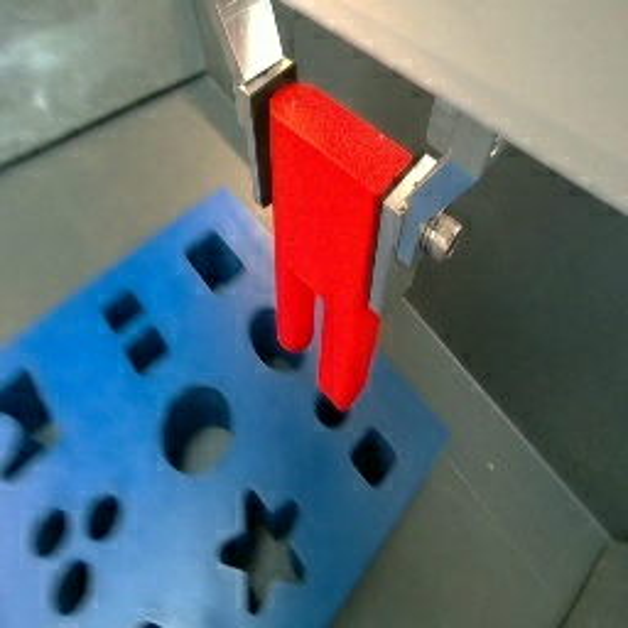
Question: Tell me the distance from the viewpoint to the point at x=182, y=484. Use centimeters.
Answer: about 21.4 centimeters

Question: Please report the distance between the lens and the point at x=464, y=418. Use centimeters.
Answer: about 28.9 centimeters

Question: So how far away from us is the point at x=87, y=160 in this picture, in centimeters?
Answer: about 40.8 centimeters

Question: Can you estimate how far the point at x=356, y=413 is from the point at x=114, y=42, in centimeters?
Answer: about 43.1 centimeters

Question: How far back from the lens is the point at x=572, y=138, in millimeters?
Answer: about 63 millimeters

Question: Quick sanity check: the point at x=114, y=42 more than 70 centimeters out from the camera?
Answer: no

